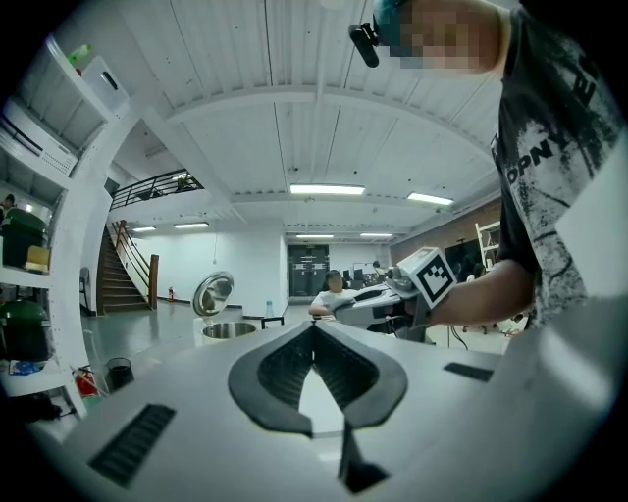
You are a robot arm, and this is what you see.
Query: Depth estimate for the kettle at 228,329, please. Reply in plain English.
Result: 33.3 centimeters from the camera.
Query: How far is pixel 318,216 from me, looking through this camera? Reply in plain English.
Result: 421.0 centimeters.
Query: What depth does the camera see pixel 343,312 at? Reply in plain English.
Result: Its depth is about 21.7 centimeters.
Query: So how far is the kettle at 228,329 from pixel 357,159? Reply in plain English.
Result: Roughly 256.2 centimeters in a straight line.
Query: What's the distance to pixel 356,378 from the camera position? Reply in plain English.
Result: The camera is 6.6 centimeters from pixel 356,378.
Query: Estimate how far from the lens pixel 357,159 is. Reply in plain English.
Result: About 206.7 centimeters.
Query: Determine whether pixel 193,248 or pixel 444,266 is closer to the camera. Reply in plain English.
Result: Pixel 444,266 is nearer.
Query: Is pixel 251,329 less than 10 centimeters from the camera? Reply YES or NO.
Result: NO
